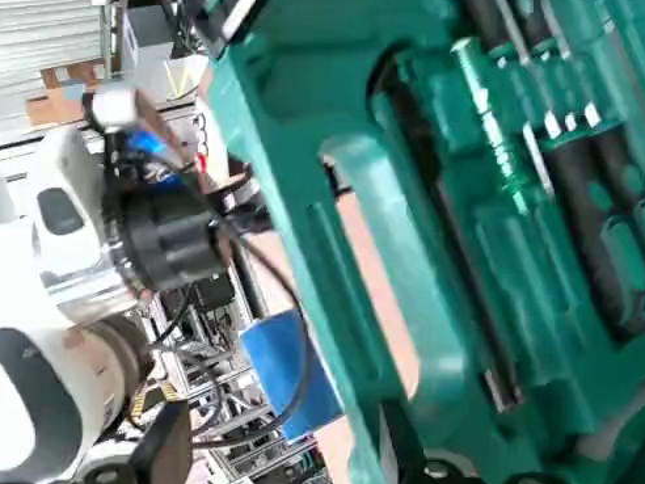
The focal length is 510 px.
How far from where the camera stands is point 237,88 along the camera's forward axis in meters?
0.15

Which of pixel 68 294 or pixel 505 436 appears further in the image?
pixel 68 294

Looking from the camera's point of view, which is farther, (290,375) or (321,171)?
(290,375)

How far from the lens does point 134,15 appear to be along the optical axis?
1.08 metres

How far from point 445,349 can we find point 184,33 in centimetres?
102.0

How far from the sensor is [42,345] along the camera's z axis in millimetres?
304

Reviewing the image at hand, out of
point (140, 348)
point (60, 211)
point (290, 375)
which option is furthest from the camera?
point (290, 375)

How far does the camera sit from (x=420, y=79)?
0.19m

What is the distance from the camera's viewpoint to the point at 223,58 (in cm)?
15.8

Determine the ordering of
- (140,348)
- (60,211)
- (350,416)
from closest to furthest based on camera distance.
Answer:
1. (350,416)
2. (60,211)
3. (140,348)

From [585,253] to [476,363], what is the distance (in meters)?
0.06

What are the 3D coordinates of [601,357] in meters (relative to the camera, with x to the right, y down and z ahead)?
(0.104, 0.043, 0.190)

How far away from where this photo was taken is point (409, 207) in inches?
6.80

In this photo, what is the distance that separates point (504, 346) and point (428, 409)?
0.115 ft

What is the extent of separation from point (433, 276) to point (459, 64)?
8.5 cm

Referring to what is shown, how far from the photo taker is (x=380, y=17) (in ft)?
0.60

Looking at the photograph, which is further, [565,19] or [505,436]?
[565,19]

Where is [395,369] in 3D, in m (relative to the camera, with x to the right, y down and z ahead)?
(0.023, 0.039, 0.158)

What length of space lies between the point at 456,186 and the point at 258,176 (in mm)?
73

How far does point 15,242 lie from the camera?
308mm

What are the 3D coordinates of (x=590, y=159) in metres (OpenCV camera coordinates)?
(0.106, -0.033, 0.200)

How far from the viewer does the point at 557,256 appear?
19.0 cm

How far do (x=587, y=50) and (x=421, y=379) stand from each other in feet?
0.49
